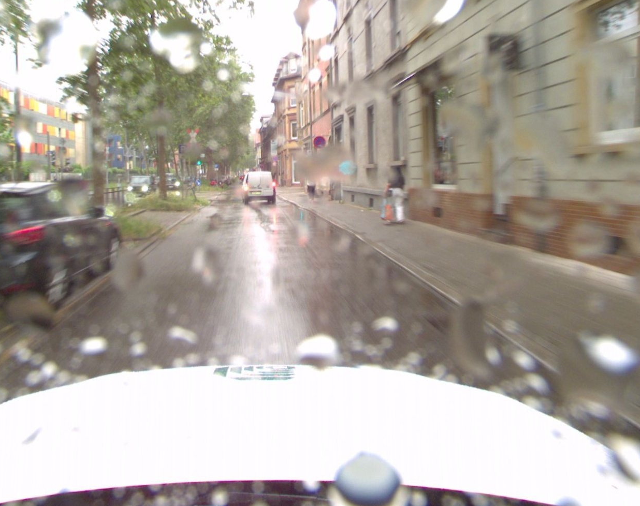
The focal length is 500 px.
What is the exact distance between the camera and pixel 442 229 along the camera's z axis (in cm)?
1183

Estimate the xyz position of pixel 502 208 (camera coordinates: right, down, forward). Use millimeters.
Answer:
(3433, -913, 10317)

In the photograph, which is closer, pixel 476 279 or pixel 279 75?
pixel 476 279

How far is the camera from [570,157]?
7620mm

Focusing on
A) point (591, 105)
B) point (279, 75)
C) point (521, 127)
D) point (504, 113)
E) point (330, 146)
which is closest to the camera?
point (591, 105)

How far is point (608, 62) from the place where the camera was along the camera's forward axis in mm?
7251

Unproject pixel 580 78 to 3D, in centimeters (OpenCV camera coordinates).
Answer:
(352, -240, 723)

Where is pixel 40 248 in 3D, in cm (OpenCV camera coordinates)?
(-297, -3, 500)

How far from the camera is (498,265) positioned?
795 cm

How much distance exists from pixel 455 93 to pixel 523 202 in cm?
345

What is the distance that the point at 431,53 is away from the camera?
39.9ft

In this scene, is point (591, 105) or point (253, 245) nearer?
point (591, 105)

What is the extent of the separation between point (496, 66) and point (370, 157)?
35.1 ft

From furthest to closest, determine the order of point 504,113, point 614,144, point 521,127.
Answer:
point 504,113 → point 521,127 → point 614,144

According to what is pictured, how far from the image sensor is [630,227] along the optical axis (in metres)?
6.59

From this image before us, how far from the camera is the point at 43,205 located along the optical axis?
16.4ft

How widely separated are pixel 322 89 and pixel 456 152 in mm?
19377

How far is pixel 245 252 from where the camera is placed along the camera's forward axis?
10.00 metres

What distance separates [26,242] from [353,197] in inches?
691

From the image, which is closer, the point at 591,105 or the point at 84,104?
the point at 591,105

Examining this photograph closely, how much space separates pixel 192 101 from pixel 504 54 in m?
19.6

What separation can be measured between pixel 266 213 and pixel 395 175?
14163 millimetres

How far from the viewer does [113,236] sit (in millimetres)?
7852
